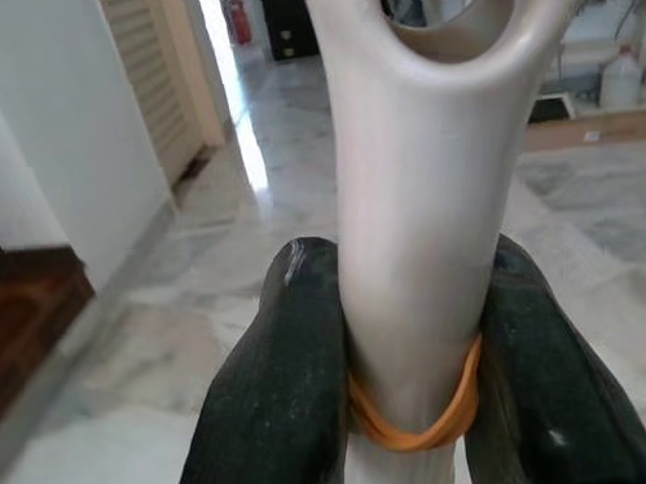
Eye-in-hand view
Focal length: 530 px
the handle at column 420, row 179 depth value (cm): 6
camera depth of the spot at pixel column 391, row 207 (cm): 6
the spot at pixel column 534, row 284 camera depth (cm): 8
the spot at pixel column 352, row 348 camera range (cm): 7
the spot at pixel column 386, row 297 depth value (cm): 7
